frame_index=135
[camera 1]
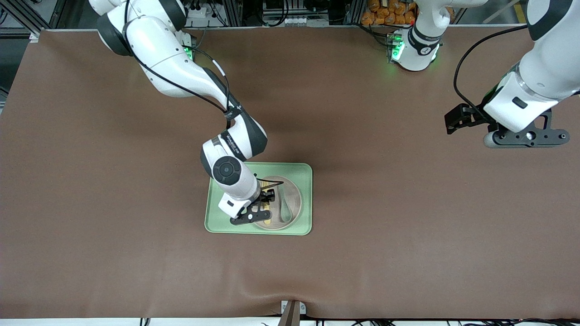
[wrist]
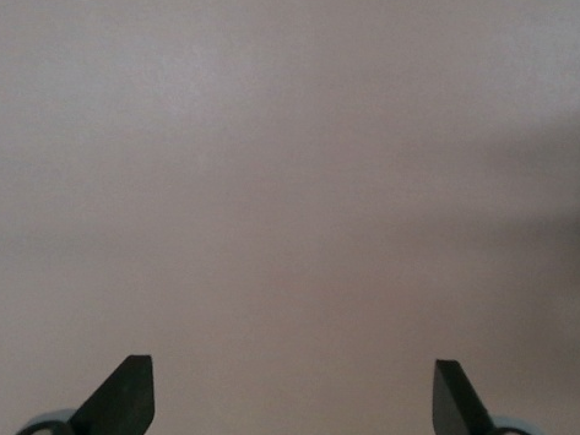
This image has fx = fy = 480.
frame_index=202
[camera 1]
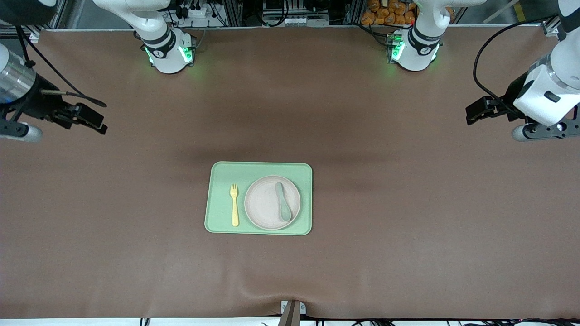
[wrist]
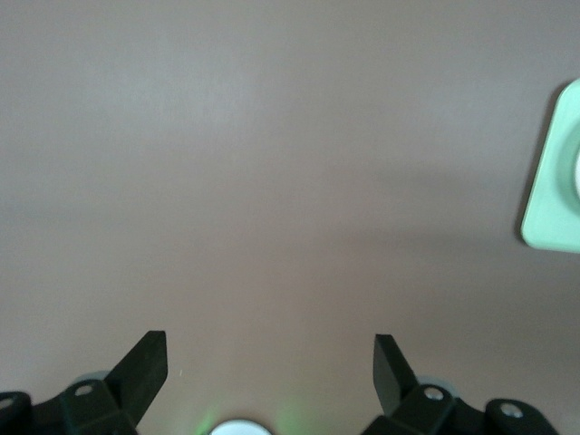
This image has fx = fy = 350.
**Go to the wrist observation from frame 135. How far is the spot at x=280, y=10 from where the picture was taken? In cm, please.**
54.1

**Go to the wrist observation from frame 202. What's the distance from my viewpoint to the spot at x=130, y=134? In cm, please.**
57.8

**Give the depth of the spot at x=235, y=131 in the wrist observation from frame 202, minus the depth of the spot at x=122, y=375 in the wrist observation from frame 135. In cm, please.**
42.9

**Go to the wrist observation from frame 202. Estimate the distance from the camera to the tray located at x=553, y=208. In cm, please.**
56.9

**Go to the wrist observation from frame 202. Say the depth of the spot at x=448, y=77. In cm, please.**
53.7

